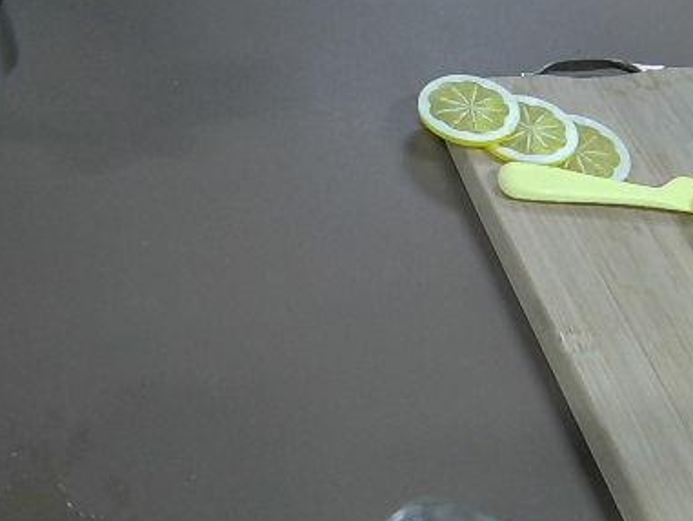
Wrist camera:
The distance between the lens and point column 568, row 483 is 37 cm.
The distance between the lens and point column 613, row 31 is 60 cm.
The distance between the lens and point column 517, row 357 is 41 cm.
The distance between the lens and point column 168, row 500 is 34 cm.
